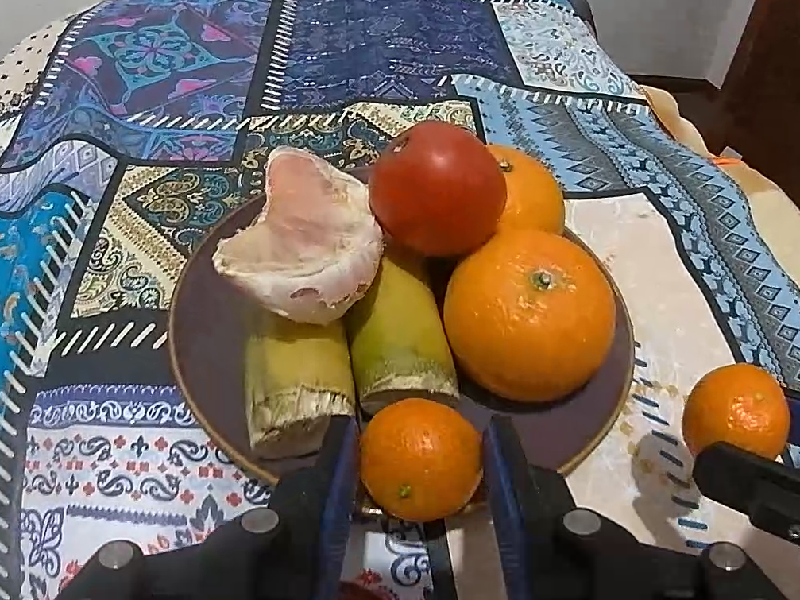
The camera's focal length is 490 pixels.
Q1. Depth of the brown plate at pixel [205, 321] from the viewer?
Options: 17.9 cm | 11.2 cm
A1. 17.9 cm

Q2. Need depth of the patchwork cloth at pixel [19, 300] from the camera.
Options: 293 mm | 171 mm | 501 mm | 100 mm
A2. 171 mm

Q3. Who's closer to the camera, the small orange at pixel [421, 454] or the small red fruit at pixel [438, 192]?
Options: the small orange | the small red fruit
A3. the small orange

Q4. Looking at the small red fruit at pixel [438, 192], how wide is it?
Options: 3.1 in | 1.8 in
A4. 1.8 in

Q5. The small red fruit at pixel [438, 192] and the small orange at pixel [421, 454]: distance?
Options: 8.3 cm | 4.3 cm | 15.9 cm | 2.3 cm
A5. 8.3 cm

